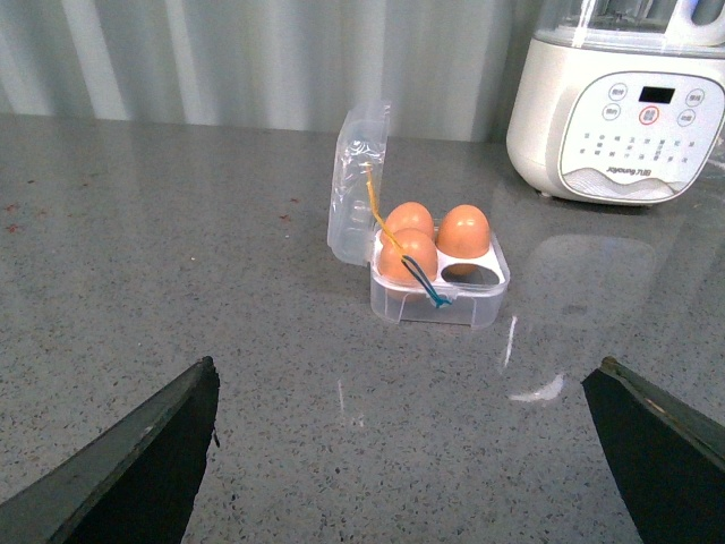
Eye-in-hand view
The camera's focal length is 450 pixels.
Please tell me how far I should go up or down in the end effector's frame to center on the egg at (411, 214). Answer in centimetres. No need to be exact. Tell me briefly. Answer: Shift 6 centimetres down.
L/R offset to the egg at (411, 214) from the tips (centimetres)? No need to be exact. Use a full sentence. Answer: The TCP must translate sideways to align with the egg at (411, 214), by 3 centimetres right.
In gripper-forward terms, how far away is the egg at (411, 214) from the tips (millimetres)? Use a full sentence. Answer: The approach depth from the fingertips to the egg at (411, 214) is about 246 millimetres.
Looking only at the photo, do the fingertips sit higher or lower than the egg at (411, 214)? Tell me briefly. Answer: The fingertips are lower in the photo.
